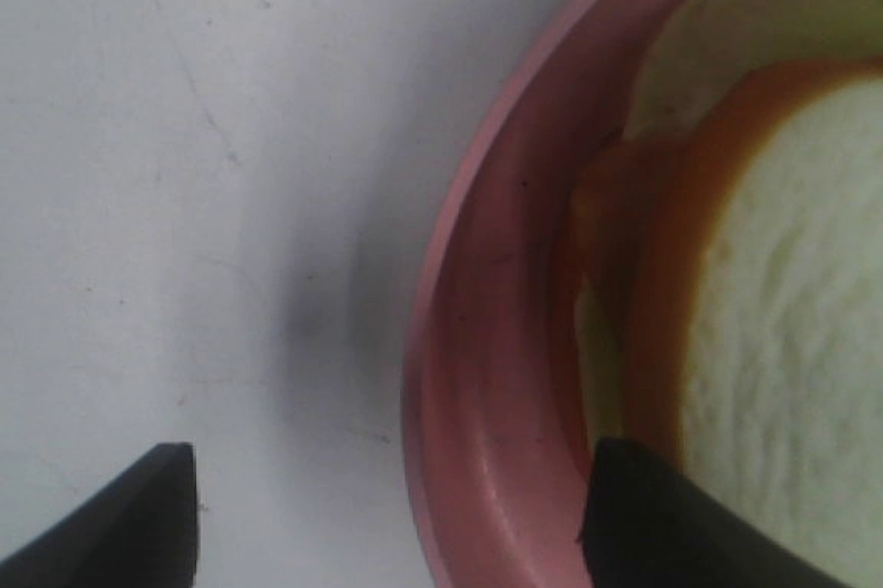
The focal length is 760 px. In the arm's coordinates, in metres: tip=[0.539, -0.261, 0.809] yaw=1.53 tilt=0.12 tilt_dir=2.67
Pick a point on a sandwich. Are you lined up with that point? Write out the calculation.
Sandwich: at (776, 311)
Going straight down, the gripper lands at: (376, 372)
Gap right in the picture ≈ 0.060 m
Gap up in the picture ≈ 0.029 m
Picture right, in the arm's axes = (cos(yaw), sin(yaw)) = (cos(1.53), sin(1.53)) = (0.041, 0.999)
Picture up, in the arm's axes = (-sin(yaw), cos(yaw)) = (-0.999, 0.041)
Move = gap right × picture right + gap up × picture up = 0.060 × (0.041, 0.999) + 0.029 × (-0.999, 0.041) = (-0.027, 0.061) m
Goal = tip + move = (0.539, -0.261) + (-0.027, 0.061) = (0.512, -0.200) m
Length of the move = √((-0.027)² + 0.061²) = 0.067 m
Lined up (within 0.02 m)? 0.067 ≥ 0.02, so no
